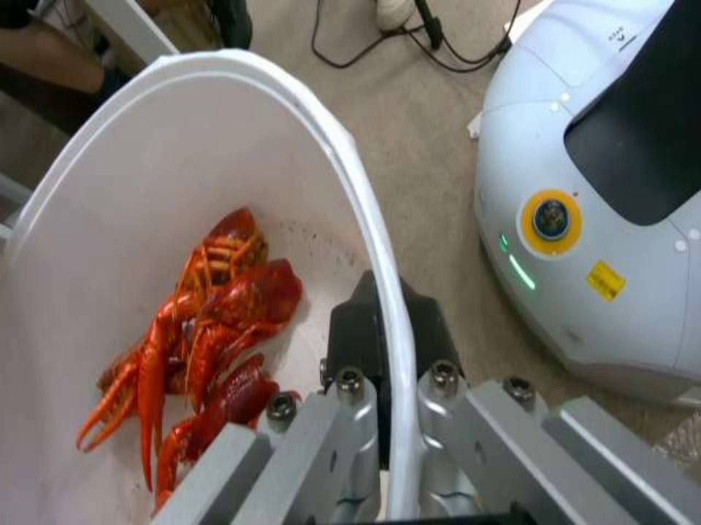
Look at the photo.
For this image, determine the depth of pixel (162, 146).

~21.0 cm

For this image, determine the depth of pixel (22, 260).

~20.4 cm

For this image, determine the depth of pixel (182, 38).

~134.7 cm

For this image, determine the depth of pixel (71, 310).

~22.3 cm

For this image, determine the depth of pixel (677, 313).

~47.8 cm

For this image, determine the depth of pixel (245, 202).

~23.3 cm

